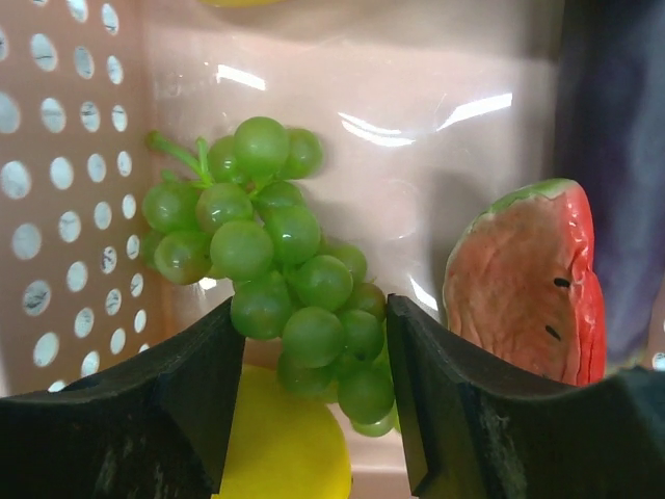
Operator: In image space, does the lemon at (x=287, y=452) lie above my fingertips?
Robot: No
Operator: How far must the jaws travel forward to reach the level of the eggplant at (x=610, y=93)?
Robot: 2.9 centimeters
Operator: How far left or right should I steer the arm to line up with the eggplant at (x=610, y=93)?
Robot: Right by 8.6 centimeters
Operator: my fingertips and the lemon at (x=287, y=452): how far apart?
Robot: 5.0 centimeters
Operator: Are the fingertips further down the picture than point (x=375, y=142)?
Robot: Yes
